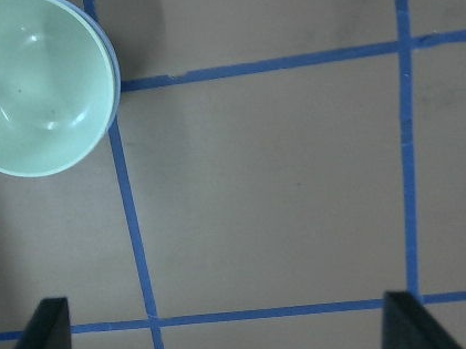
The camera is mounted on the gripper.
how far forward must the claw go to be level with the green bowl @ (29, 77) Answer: Roughly 0.284 m ahead of the tips.
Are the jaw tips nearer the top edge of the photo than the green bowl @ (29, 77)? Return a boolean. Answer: False.
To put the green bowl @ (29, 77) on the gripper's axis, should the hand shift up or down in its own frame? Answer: Shift up.
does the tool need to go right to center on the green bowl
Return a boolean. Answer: False
